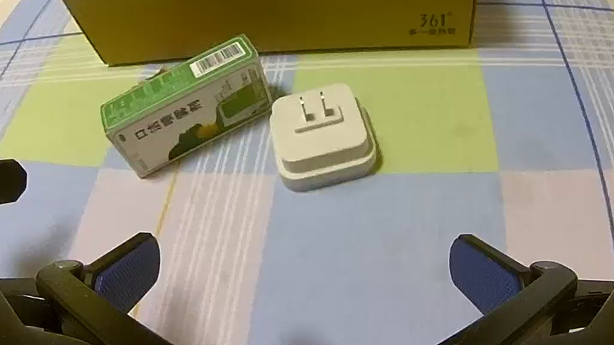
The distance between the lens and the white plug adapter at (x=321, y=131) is 278 millimeters.
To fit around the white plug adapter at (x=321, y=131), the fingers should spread 62 millimeters.
